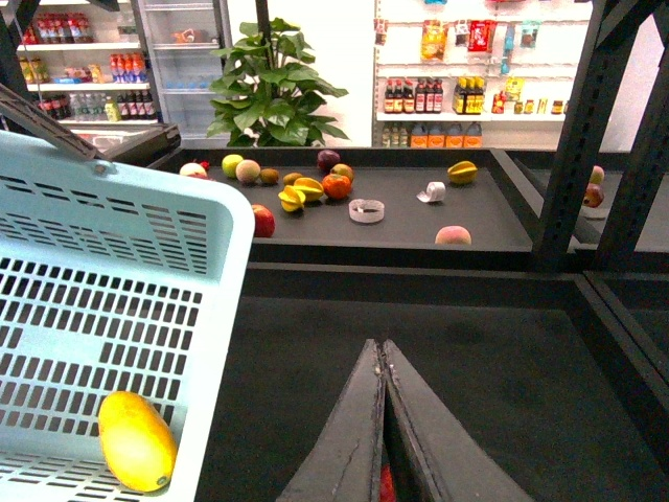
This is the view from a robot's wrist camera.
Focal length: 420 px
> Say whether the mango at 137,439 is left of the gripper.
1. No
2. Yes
2
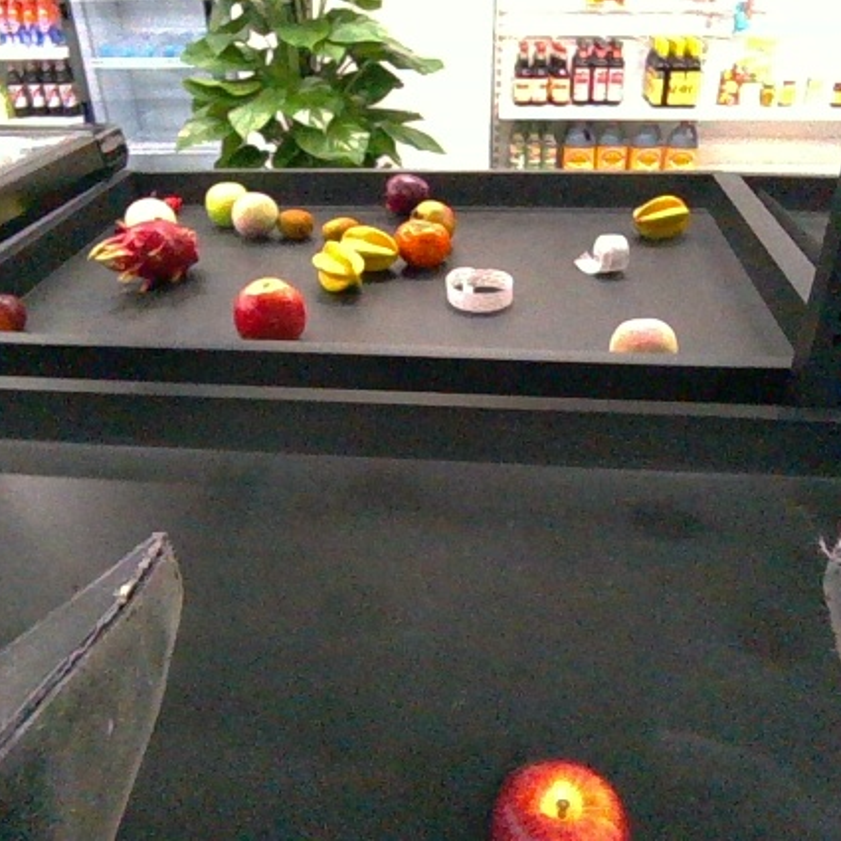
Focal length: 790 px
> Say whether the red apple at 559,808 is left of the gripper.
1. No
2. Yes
1
